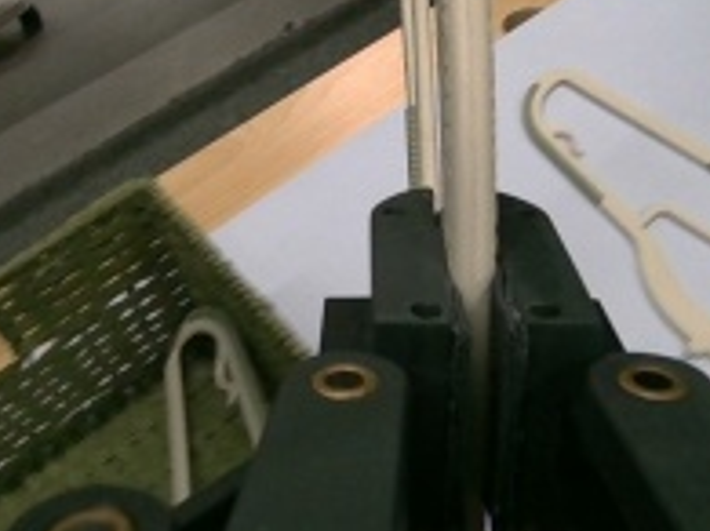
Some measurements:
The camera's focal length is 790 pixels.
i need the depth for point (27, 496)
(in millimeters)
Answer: 398 mm
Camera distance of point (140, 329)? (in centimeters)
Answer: 41.4 cm
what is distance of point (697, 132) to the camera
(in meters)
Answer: 0.503 m
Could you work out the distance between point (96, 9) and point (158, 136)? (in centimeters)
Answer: 53.9 cm
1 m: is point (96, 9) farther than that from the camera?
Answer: yes
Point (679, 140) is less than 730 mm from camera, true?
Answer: yes
